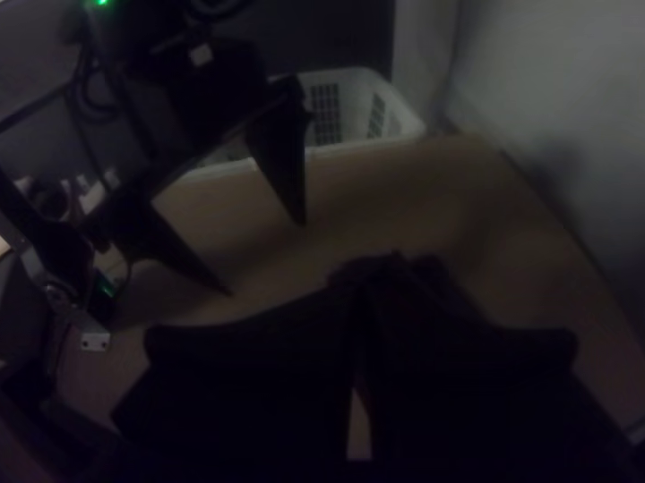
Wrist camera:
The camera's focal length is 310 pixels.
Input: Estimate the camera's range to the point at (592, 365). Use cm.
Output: 23 centimetres
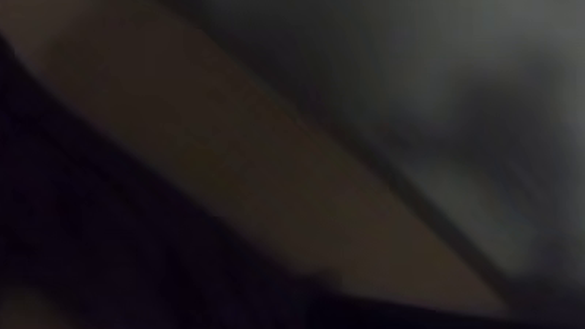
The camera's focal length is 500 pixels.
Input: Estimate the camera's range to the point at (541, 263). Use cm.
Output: 60 centimetres
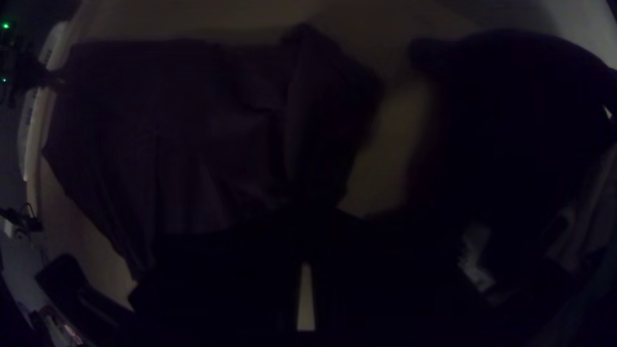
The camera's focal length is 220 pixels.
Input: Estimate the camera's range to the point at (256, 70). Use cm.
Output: 18 centimetres
